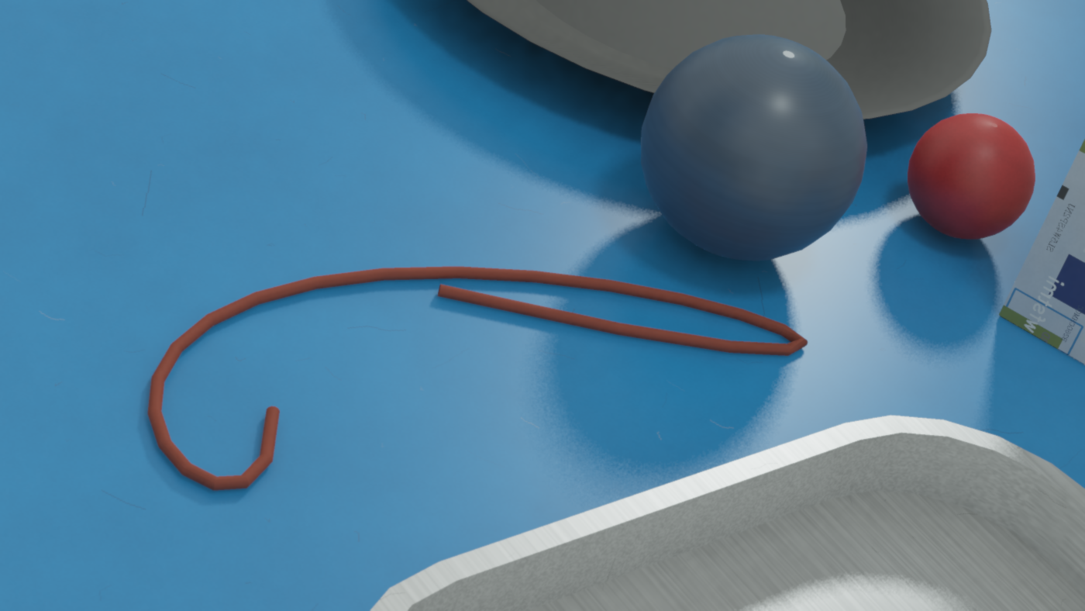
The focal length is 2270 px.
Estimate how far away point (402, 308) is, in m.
0.624
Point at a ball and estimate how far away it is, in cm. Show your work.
Location: (971, 176)
Edges: (926, 221), (1016, 131)
Apparent size = √((1016 - 926)² + (221 - 131)²) = 127 px
Physical size ≈ 3.9 cm
Depth = focal length × physical size / apparent size = 2270 × 3.9 / 127 = 69.7 cm
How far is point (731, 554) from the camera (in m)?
0.576
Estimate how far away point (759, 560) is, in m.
0.577
